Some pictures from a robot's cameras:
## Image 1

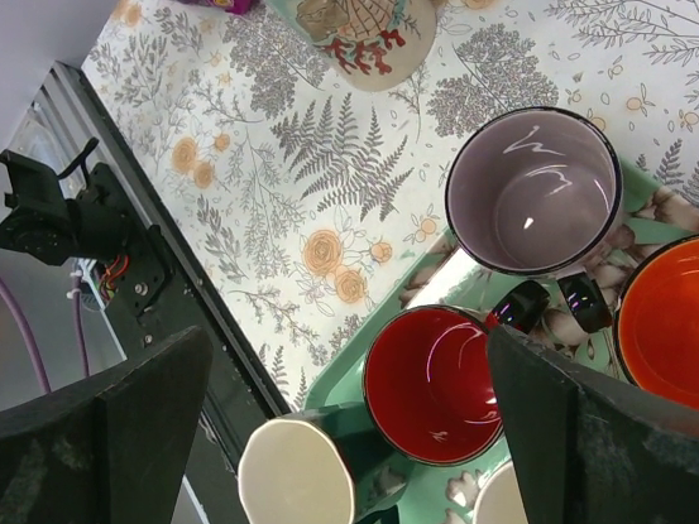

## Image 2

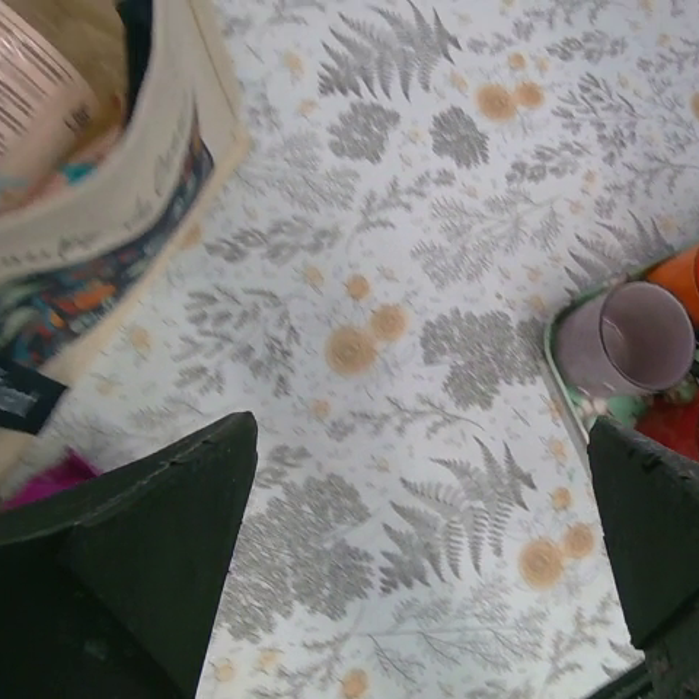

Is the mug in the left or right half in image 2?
Right.

